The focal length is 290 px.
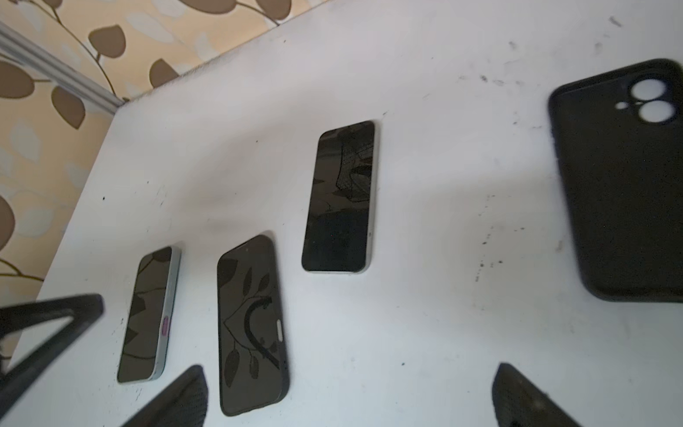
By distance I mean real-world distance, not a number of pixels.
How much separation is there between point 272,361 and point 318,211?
0.444ft

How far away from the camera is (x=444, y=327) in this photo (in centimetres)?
21.1

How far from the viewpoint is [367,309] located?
0.24 meters

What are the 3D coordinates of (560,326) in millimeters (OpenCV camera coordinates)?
(137, 66, 179)

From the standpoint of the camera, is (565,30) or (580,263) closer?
(580,263)

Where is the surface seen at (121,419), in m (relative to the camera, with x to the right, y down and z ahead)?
(-0.251, 0.220, 0.339)

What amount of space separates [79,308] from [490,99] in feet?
1.11

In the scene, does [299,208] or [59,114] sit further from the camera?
[59,114]

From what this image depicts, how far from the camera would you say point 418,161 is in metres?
0.27

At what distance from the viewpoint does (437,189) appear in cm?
25.0

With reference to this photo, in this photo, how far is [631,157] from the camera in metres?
0.19

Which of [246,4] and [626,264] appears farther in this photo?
[246,4]

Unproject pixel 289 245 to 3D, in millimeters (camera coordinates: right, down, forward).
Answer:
(-54, 32, 308)

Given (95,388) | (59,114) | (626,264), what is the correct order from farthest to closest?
(59,114)
(95,388)
(626,264)

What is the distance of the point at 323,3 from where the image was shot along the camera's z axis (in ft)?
1.47

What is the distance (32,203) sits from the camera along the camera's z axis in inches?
24.58

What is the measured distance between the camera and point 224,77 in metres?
0.51

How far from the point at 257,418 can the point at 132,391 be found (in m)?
0.19

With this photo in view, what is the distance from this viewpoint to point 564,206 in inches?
7.90

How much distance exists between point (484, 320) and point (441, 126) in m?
0.16

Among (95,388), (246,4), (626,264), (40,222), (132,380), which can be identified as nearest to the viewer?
(626,264)

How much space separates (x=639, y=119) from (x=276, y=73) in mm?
409

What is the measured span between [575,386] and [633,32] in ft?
0.81
